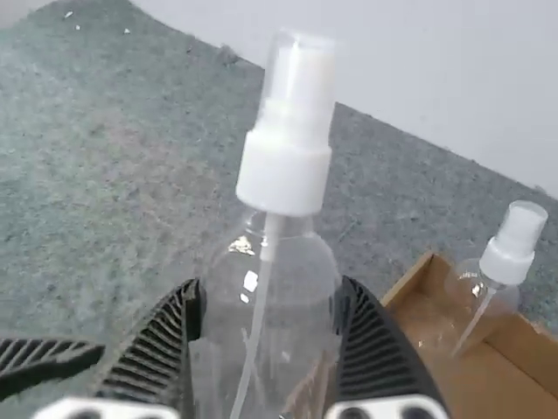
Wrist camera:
1. Does point (399, 362) sit beyond the 11 centimeters mark from the camera? Answer yes or no.
No
2. Does point (391, 168) sit beyond the 30 centimeters mark from the camera? Answer yes or no.
Yes
3. Does point (36, 52) sit beyond the 26 centimeters mark from the camera? Answer yes or no.
Yes
4. Does point (387, 278) sit beyond the 60 centimeters mark from the camera? Answer yes or no.
No
